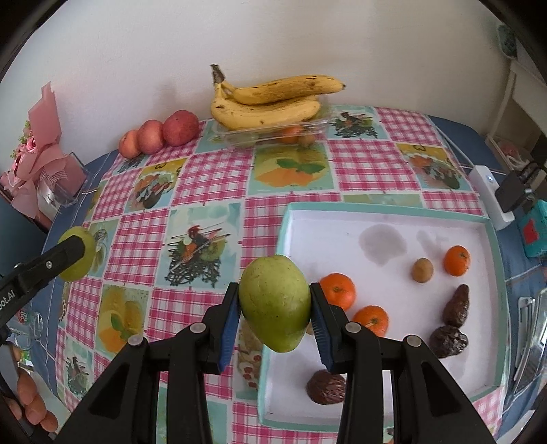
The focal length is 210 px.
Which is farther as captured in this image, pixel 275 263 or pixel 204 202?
pixel 204 202

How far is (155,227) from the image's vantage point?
28.9 cm

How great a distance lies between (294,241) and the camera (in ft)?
0.781

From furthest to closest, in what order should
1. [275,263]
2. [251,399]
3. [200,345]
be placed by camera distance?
[251,399] → [275,263] → [200,345]

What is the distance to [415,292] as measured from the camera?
0.606 ft

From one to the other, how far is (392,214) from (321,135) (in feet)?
0.629

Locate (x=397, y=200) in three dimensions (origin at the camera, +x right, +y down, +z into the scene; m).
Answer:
(0.162, -0.044, 0.235)

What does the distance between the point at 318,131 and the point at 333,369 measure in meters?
0.288

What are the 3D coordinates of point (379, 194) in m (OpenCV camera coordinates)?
(0.139, -0.052, 0.244)

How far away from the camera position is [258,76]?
1.085ft

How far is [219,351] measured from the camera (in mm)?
68

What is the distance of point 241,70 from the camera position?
0.320m

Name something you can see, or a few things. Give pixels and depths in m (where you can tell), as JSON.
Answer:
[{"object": "glass", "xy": [32, 328]}, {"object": "white power strip", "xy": [485, 191]}, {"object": "teal box", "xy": [535, 232]}, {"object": "white tray", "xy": [376, 211], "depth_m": 0.217}, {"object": "small brown fruit", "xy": [422, 269], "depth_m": 0.177}]

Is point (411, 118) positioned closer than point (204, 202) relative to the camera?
No

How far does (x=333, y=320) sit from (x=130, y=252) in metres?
0.318

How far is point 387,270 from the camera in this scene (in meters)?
0.203

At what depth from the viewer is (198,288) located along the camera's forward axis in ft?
0.769

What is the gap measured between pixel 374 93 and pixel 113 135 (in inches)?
27.01
